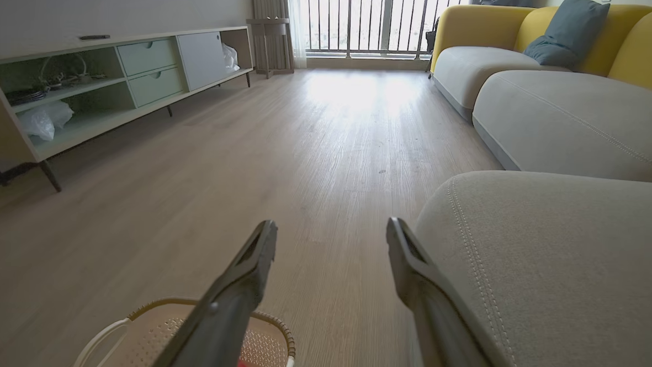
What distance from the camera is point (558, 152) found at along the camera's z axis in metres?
0.765

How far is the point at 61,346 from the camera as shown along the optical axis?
55.8cm

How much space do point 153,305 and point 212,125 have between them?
143.2cm

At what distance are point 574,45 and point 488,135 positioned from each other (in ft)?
2.198

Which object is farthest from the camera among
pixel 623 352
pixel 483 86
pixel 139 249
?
pixel 483 86

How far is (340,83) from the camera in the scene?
102.76 inches

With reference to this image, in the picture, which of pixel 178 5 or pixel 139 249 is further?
pixel 178 5

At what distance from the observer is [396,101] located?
2.063 metres

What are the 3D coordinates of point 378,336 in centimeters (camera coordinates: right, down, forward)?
(11.1, 32.0, 57.1)

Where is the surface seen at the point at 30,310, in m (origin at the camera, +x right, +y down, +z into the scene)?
(-0.711, 0.305, 0.629)

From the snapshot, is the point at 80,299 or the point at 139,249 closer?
the point at 80,299

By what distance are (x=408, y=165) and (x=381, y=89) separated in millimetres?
1435

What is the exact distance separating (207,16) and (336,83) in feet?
4.117

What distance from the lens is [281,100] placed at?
2.151m

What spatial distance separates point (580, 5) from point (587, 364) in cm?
188.1

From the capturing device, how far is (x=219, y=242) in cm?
82.0

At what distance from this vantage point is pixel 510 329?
23.6 centimetres

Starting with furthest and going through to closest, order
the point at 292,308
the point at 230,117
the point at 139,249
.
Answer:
the point at 230,117 → the point at 139,249 → the point at 292,308

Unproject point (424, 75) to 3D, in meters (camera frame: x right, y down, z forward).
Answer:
(1.023, -1.117, 2.839)

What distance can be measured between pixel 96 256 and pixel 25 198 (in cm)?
61.0

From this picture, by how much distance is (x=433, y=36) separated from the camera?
2766 mm

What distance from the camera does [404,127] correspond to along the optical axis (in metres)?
1.604

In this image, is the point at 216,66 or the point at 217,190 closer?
the point at 217,190
